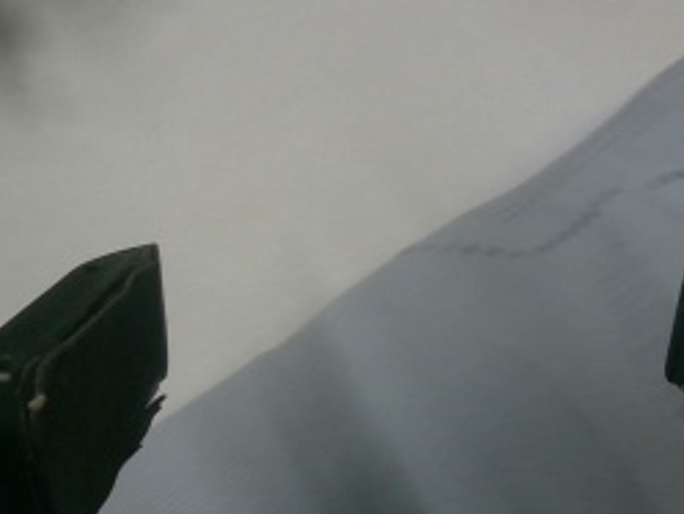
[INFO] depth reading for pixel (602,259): 7 inches
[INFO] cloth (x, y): (600,369)
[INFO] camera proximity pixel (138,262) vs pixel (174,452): Pixel (138,262)
